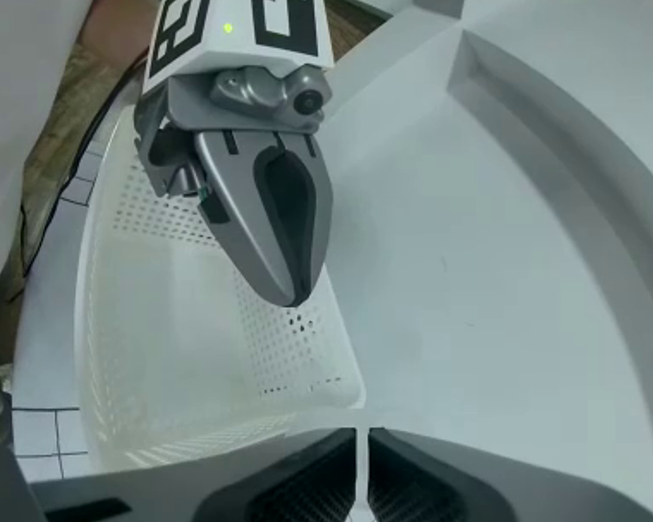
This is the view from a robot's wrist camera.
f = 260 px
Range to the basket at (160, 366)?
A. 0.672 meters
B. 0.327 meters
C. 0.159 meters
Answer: B.
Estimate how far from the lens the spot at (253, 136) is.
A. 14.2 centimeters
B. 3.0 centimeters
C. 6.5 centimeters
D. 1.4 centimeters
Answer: A.
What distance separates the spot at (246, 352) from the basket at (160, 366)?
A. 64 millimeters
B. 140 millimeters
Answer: B.
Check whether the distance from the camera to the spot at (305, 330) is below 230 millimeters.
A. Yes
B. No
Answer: B.
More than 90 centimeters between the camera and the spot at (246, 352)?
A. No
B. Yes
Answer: A.
